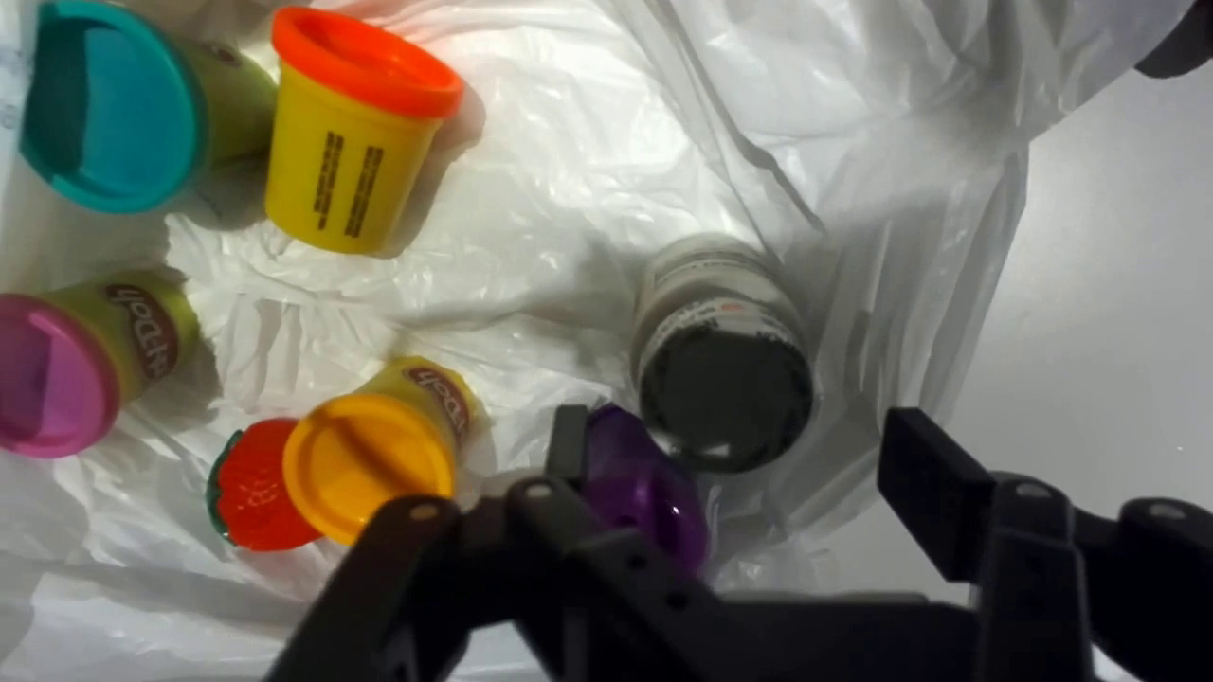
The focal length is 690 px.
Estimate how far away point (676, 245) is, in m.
0.215
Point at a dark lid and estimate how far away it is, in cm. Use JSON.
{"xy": [725, 398], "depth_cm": 15.6}
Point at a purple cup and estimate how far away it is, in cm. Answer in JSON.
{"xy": [654, 493], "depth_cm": 19.5}
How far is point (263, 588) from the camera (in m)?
0.249
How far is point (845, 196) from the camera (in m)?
0.178
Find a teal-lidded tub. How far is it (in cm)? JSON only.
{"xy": [115, 114], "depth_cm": 17.5}
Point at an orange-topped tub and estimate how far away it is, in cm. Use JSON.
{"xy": [370, 464], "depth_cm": 20.6}
